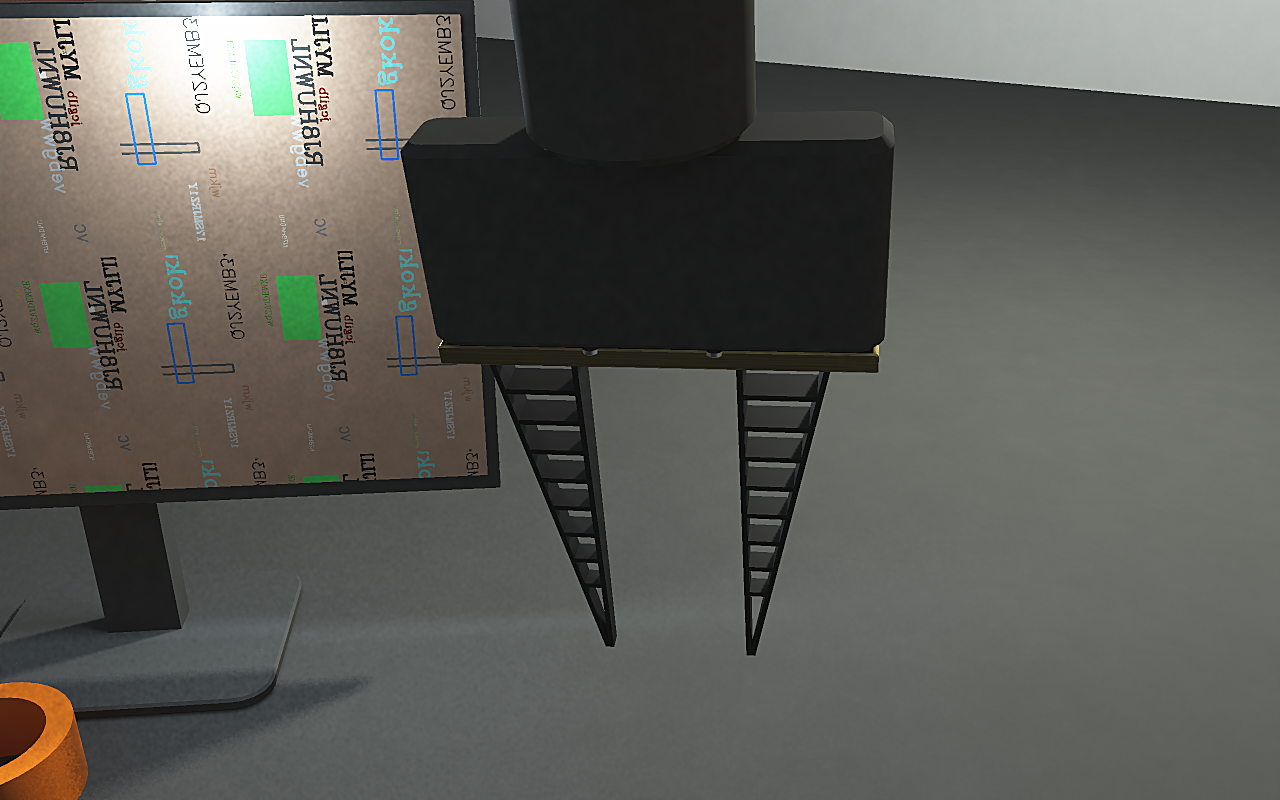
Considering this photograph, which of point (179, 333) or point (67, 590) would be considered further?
point (67, 590)

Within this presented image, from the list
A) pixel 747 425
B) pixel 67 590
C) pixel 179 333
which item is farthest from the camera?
pixel 67 590

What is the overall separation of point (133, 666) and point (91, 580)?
0.139m

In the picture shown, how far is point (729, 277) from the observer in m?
0.295

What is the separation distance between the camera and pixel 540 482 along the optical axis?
352 mm

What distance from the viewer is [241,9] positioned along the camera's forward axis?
710mm

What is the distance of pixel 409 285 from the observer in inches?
31.22

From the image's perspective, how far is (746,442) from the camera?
0.338m

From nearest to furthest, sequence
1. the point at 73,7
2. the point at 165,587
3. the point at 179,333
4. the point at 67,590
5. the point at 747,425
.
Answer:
1. the point at 747,425
2. the point at 73,7
3. the point at 179,333
4. the point at 165,587
5. the point at 67,590

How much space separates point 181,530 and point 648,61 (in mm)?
926

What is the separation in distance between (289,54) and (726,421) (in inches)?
26.32

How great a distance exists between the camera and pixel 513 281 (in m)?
0.305

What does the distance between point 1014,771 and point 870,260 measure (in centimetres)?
59.7

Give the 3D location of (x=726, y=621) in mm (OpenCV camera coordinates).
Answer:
(69, 178, 929)

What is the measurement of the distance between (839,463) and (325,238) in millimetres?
600

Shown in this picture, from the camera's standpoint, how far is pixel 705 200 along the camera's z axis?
284 millimetres

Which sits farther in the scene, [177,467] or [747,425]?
[177,467]

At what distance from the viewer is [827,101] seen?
298.5cm

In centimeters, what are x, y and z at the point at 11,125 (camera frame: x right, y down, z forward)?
(-39.3, -17.2, 72.5)

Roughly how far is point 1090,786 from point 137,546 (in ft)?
2.285

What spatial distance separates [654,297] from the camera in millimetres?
301

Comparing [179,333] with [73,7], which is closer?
[73,7]

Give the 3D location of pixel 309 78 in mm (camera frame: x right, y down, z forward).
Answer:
(-208, -203, 730)
